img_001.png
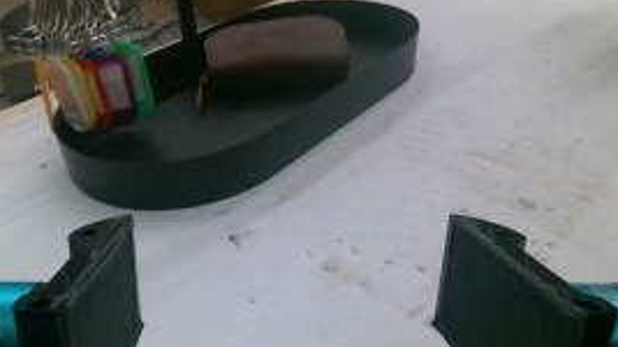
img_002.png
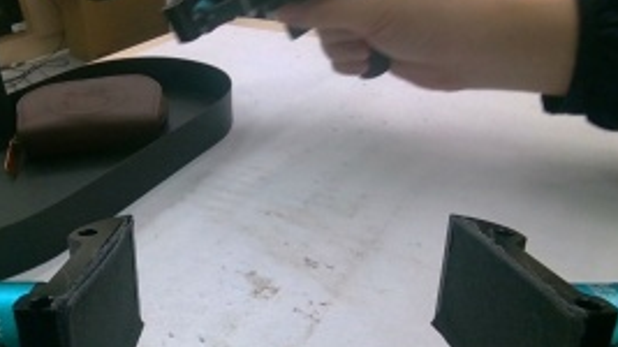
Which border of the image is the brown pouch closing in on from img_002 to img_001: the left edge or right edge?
Right edge.
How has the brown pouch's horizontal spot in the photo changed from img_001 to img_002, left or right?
Left.
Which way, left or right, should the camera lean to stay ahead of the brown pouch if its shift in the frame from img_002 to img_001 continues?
Right.
